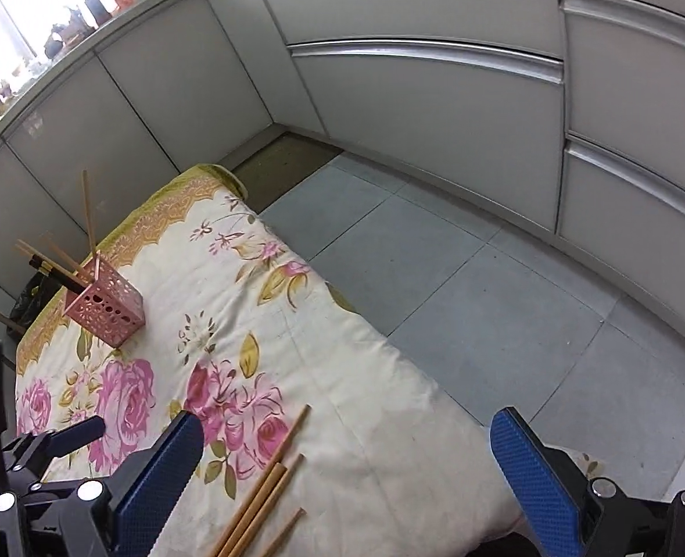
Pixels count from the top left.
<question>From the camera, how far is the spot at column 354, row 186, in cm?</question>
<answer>99.3 cm</answer>
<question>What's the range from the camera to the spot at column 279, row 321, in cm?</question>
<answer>34.5 cm</answer>
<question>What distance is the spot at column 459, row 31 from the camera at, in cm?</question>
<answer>42.2 cm</answer>
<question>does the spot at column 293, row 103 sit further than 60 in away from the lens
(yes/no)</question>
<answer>no</answer>
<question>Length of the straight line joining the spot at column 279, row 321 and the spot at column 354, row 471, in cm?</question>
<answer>16.5 cm</answer>
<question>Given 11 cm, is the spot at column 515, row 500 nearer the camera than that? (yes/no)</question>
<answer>no</answer>
